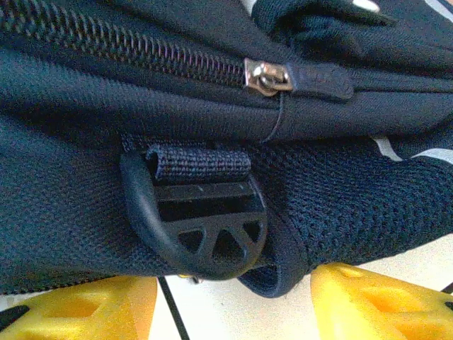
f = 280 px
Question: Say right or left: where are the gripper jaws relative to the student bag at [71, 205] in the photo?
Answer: Right

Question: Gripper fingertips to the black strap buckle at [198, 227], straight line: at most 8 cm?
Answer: Yes

